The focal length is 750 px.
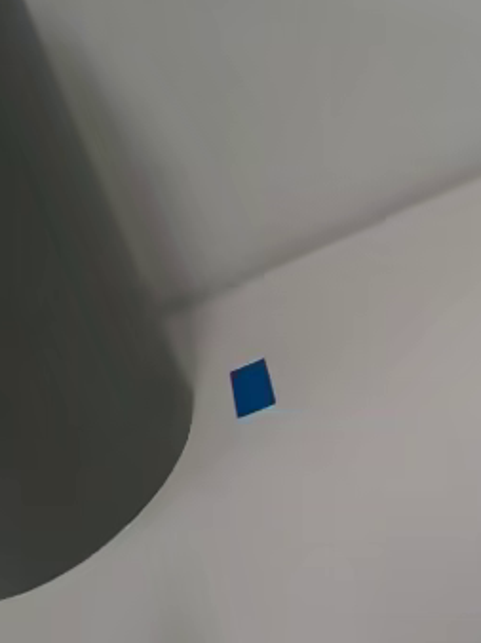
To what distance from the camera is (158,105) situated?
38.5cm

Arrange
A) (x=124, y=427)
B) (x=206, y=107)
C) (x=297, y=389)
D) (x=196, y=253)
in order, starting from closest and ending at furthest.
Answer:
(x=124, y=427) → (x=297, y=389) → (x=206, y=107) → (x=196, y=253)

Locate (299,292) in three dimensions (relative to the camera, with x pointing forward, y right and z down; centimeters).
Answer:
(41.1, 3.2, -1.7)

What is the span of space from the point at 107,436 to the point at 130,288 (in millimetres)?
62

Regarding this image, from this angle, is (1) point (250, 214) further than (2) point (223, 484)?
Yes

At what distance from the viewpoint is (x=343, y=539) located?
0.26 m

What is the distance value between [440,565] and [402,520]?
2.4cm

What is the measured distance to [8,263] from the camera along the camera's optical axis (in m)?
0.25

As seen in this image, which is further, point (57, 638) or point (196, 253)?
point (196, 253)

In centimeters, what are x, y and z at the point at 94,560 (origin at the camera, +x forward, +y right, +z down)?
(30.3, -5.9, 9.6)

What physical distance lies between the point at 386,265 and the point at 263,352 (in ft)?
0.27

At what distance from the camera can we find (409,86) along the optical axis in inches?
16.02

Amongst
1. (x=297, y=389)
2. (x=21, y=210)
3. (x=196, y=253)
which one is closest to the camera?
(x=21, y=210)

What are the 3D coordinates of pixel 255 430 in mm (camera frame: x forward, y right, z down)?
(329, 6, 47)

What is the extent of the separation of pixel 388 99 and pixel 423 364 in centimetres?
16.6

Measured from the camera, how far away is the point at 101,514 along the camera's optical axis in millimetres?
303

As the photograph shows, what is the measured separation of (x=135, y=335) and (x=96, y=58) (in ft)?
0.50

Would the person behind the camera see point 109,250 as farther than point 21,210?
Yes

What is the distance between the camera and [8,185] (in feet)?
0.81

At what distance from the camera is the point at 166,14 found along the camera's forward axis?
363 millimetres

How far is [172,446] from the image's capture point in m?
0.33

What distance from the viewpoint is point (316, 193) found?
0.43 meters

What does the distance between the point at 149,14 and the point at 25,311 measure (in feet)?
0.60
